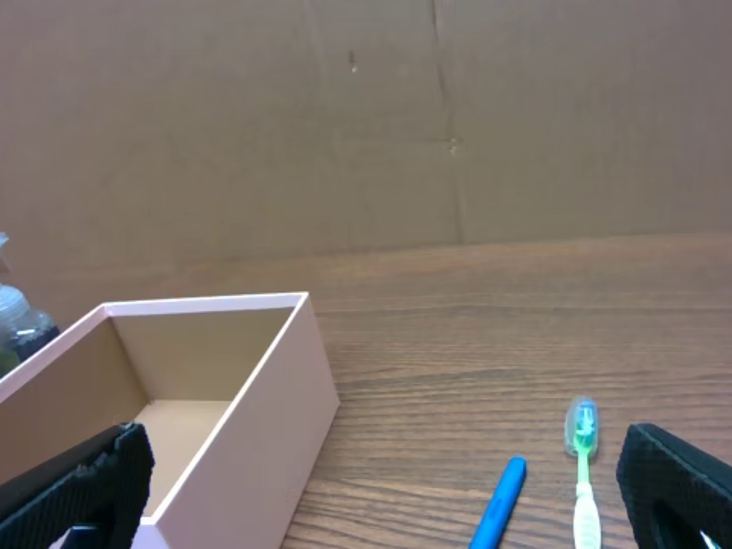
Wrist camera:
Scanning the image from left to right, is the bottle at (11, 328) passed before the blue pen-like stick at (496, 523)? yes
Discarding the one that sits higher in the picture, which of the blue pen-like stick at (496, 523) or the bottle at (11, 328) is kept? the blue pen-like stick
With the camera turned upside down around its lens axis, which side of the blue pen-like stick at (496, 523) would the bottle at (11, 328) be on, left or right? right
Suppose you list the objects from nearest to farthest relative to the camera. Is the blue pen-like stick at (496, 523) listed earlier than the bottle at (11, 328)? yes
